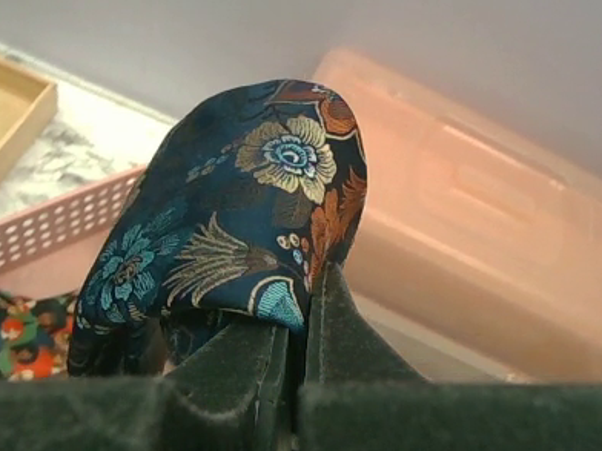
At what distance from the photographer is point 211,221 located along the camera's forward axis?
11.9 centimetres

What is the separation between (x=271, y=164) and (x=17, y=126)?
587mm

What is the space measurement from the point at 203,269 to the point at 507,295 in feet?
1.456

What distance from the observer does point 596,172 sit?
631 mm

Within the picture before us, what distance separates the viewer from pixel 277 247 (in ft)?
0.377

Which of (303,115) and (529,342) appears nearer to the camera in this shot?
(303,115)

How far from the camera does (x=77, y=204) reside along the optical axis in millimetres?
579

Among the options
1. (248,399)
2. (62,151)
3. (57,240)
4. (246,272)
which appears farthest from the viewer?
(62,151)

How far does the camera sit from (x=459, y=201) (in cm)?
53.9

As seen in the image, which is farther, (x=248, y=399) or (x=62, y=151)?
(x=62, y=151)

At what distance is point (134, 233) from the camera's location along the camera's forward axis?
0.129 m

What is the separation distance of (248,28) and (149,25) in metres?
0.113

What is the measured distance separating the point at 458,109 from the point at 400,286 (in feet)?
0.648

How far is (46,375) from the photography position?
1.631 ft

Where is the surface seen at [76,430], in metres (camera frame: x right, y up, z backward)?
(-0.012, -0.011, -0.034)

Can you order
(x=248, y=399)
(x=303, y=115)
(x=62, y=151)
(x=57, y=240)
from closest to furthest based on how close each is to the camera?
(x=248, y=399) < (x=303, y=115) < (x=57, y=240) < (x=62, y=151)

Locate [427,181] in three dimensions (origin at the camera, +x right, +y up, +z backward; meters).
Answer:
(0.115, 0.040, -0.540)

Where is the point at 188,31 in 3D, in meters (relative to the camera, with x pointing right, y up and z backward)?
(-0.119, 0.206, -0.635)

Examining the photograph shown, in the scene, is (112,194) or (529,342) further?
(112,194)

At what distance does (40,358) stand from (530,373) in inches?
17.30

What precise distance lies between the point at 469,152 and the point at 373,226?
0.477ft

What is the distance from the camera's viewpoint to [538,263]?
0.527 metres

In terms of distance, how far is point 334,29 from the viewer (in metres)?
0.583
